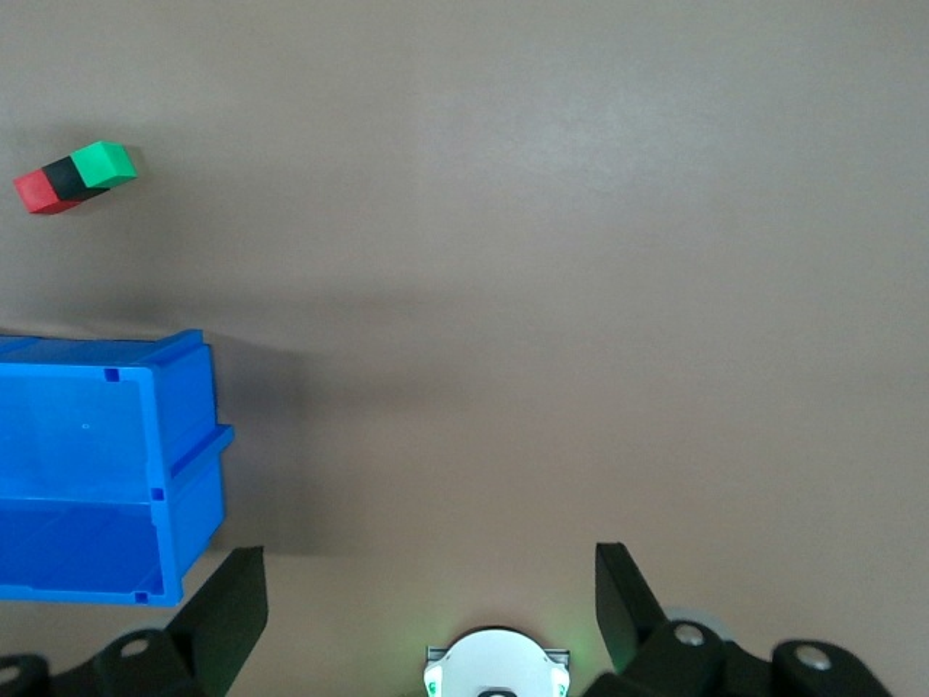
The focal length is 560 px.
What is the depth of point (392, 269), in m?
0.61
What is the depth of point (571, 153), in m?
0.57
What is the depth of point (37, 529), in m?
0.65
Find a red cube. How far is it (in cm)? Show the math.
Position in the image: (39, 199)
Endpoints: (37, 170), (54, 213)
Size in pixels = sqrt((54 - 37)^2 + (213 - 170)^2) = 46 px
True size: about 4.4 cm
Distance from the camera = focal length * true size / size in pixels = 560 * 4.4 / 46 = 53.6 cm
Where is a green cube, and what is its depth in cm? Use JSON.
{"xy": [105, 166], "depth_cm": 54.8}
